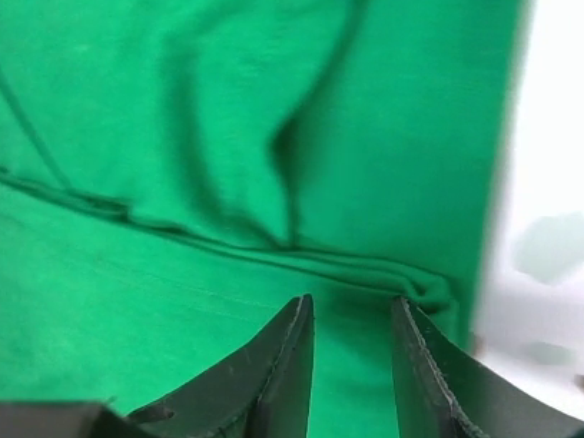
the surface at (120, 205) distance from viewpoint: 19.2 cm
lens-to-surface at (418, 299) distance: 14.2 cm
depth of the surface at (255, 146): 15.1 cm
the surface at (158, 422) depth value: 4.0 cm
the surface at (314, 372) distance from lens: 16.6 cm
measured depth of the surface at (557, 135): 11.6 cm
